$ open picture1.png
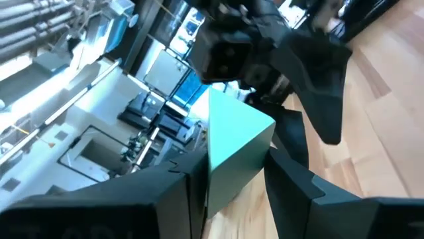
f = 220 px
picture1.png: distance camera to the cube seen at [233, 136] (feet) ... 0.3
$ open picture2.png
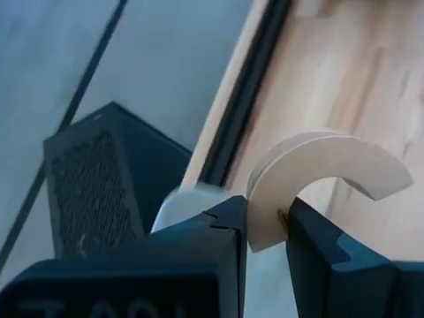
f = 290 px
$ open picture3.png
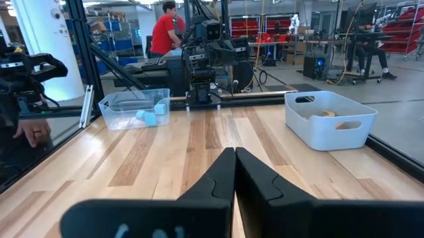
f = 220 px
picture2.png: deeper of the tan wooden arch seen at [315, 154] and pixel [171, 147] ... pixel [171, 147]
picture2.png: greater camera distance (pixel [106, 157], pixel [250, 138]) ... pixel [106, 157]
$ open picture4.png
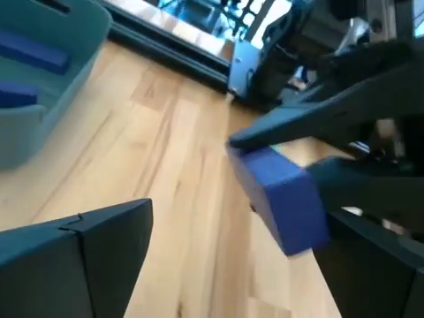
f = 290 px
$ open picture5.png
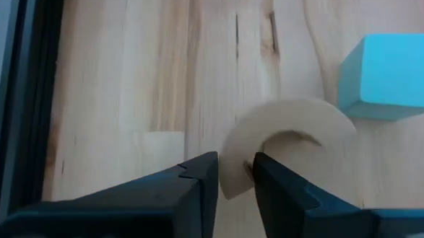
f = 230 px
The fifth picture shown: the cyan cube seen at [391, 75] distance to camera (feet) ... 0.3
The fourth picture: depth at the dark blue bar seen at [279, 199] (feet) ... 0.3
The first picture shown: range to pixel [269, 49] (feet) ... 0.6
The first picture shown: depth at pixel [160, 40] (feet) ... 14.6
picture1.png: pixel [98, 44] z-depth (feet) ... 13.0
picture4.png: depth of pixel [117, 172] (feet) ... 0.9
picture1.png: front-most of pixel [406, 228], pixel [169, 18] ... pixel [406, 228]
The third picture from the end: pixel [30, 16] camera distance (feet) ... 9.6
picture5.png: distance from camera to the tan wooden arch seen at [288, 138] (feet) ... 0.4
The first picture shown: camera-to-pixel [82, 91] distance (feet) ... 13.5
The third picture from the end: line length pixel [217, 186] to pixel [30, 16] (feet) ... 13.3
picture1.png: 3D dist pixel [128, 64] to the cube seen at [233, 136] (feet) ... 17.1
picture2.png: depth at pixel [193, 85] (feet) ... 4.5
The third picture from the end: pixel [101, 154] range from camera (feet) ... 1.6
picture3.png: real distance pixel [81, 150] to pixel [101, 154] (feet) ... 0.2
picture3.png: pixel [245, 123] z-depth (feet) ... 2.0
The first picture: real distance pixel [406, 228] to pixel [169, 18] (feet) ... 15.4
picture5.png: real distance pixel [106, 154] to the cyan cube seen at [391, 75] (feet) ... 0.5
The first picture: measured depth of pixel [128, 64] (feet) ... 15.6
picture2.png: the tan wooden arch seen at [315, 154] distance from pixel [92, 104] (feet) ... 5.4
